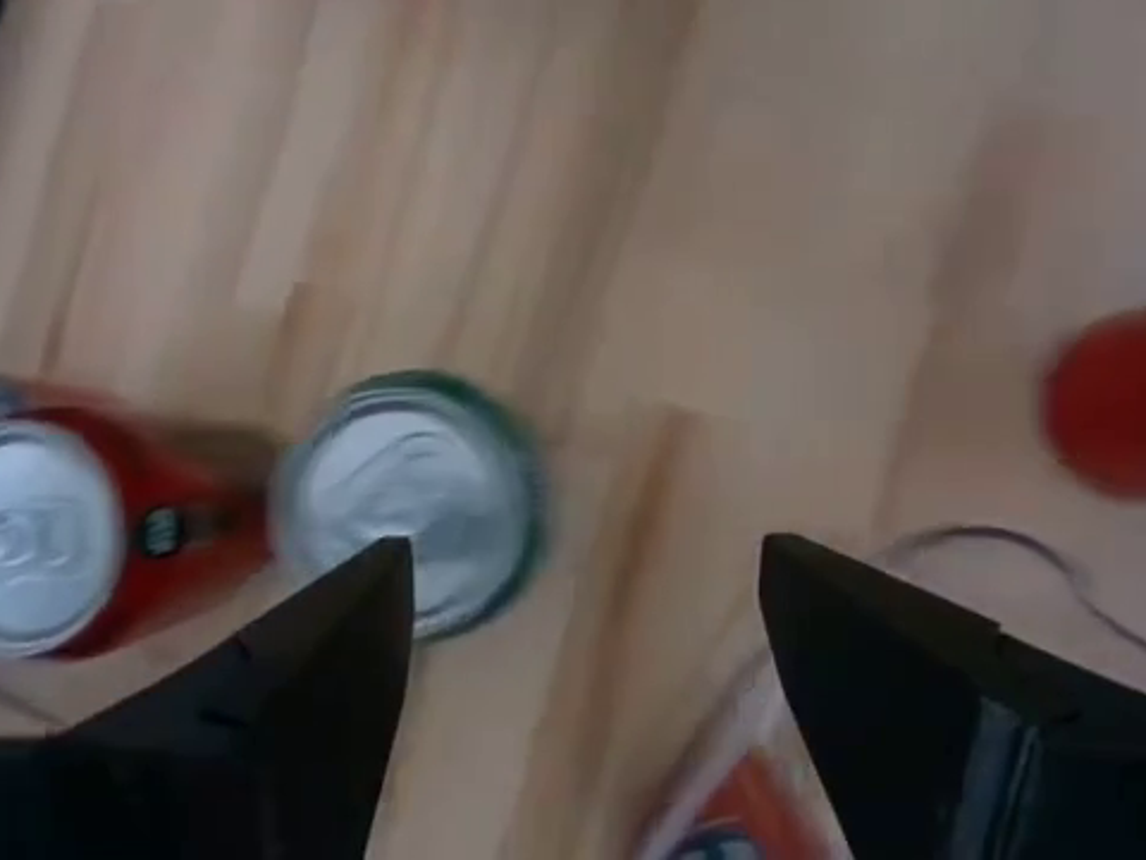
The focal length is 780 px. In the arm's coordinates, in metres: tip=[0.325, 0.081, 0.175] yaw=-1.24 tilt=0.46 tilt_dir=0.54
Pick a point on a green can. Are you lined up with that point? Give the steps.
Green can: at (409, 498)
Where the gripper would land: (587, 537)
Offset right in the picture ~ -0.037 m
Offset up in the picture ~ 0.012 m
Picture right, in the arm's axes = (cos(yaw), sin(yaw)) = (cos(-1.24), sin(-1.24)) = (0.325, -0.946)
Picture up, in the arm's axes = (-sin(yaw), cos(yaw)) = (0.946, 0.325)
Move = offset right * picture right + offset up * picture up = -0.037 * (0.325, -0.946) + 0.012 * (0.946, 0.325) = (-0.001, 0.039) m
Target = tip + move = (0.325, 0.081) + (-0.001, 0.039) = (0.324, 0.120) m
Length of the move = sqrt((-0.001)**2 + 0.039**2) = 0.039 m
Lined up (within 0.02 m)? 0.039 >= 0.02, so no
